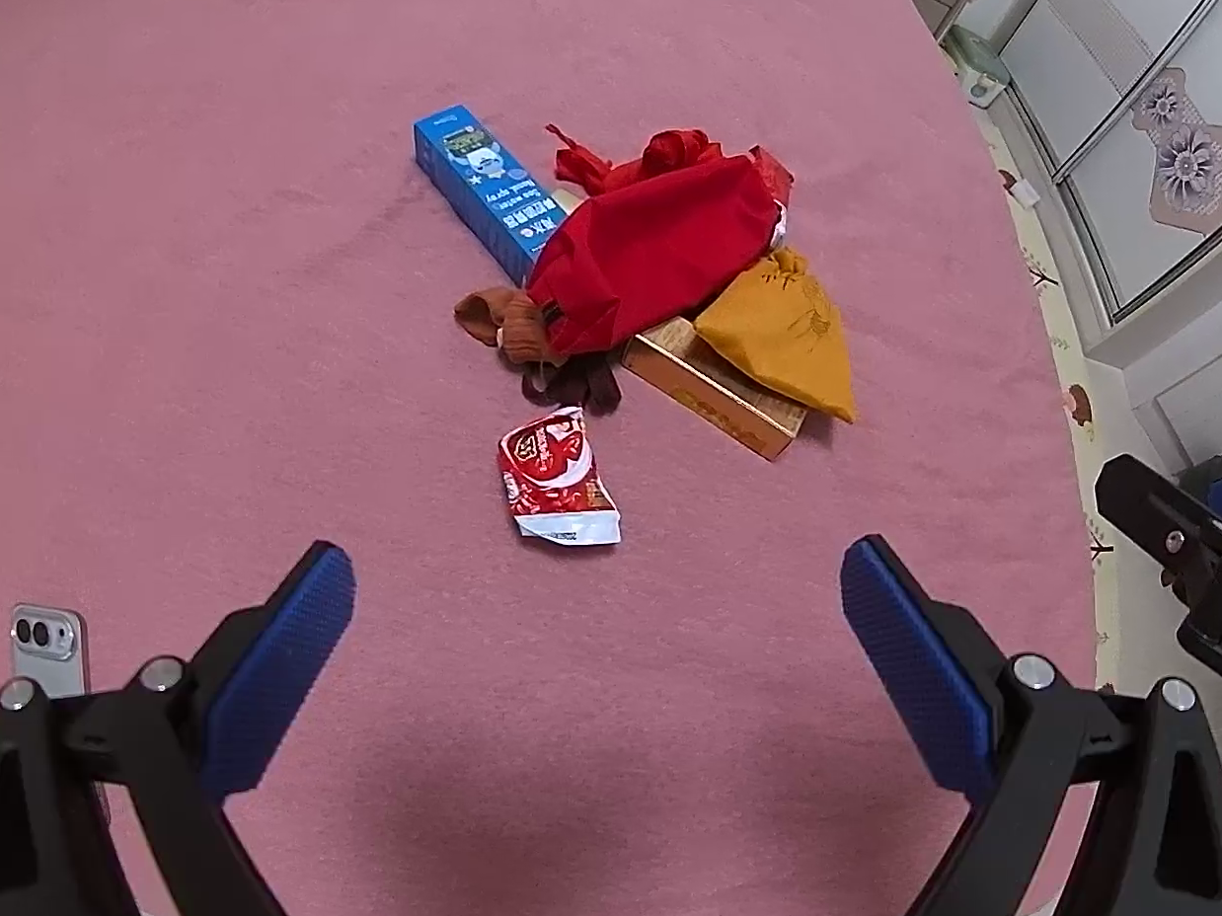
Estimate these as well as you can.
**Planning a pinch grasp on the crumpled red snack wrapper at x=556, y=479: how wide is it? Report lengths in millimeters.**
54

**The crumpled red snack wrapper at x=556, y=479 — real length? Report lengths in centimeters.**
7.7

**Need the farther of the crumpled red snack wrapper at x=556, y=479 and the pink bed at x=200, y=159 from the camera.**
pink bed

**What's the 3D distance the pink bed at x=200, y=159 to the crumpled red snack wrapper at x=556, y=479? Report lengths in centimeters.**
41.7

